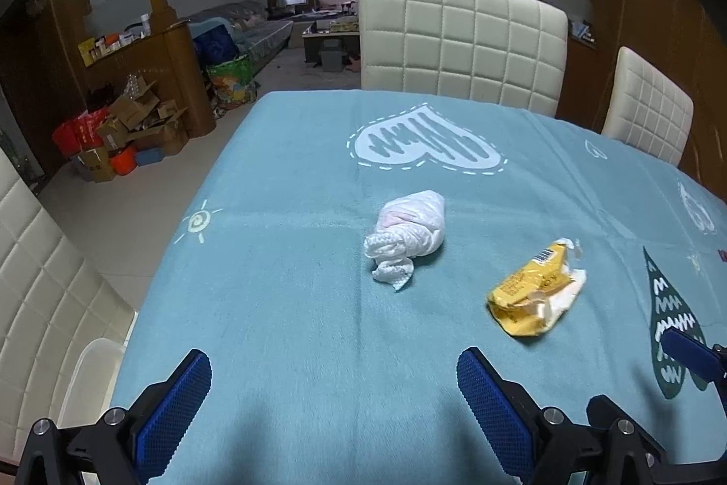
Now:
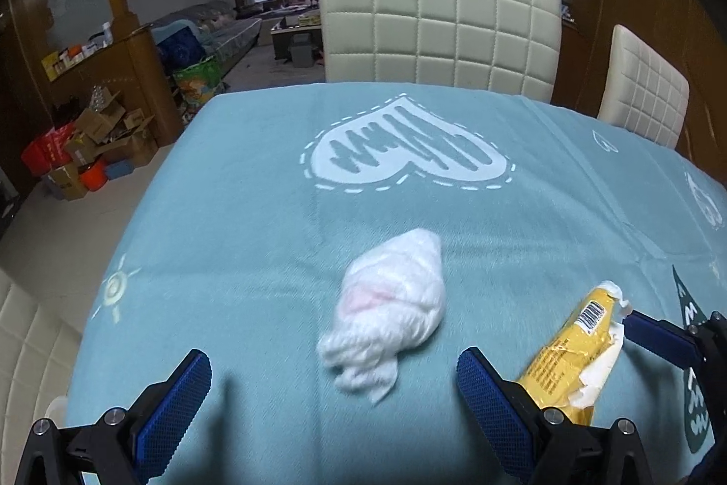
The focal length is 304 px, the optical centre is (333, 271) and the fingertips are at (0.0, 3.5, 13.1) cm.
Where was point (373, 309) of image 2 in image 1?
[398, 225]
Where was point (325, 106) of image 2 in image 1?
[364, 108]
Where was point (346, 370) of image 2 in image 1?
[380, 263]
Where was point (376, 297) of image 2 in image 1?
[401, 219]
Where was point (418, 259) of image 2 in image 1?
[427, 204]
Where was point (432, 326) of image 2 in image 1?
[435, 243]
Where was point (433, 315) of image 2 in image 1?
[437, 234]
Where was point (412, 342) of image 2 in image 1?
[423, 249]
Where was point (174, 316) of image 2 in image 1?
[253, 237]
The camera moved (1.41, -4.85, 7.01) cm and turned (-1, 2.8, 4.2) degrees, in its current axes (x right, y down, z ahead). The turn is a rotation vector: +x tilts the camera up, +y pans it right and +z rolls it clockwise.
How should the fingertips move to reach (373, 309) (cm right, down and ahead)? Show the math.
Match in image 1: (398, 225)
Lens distortion: small
With the camera's turn undone = (398, 225) rotated by (1, -2.8, -4.2) degrees = (379, 216)
Parallax in y = 216 - 309 = -93 px
Pixels from centre = 216 - 271 = -55 px
Depth = (focal length * move down - pixels from centre * move ahead) / parallax = (304 * (-4.85) - (-55) * 7.01) / (-93) = (-1474.4 - (-385.55)) / (-93) = -1088.85 / (-93) = 11.7 cm
Right of the camera = (x - centre x) * depth / focal length = (373 - 333) * 11.7 / 304 = 1.5 cm
Down from the camera = (y - centre y) * depth / focal length = (309 - 271) * 11.7 / 304 = 1.5 cm
From the fingertips = (right, down, depth) - fingertips = (1.5, 1.5, 11.7) - (0.0, 3.5, 13.1) = (1.5, -2.0, -1.4) cm
Between the fingers? no
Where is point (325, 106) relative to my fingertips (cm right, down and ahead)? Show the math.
Match in image 1: (364, 108)
Lens distortion: too large to triangulate
Estimated depth: about 26.8 cm
Right of the camera: about -0.7 cm
Down from the camera: about -16.1 cm
From the fingertips = (right, down, depth) - fingertips = (-0.7, -16.1, 26.8) - (0.0, 3.5, 13.1) = (-0.7, -19.6, 13.7) cm
Between the fingers? no
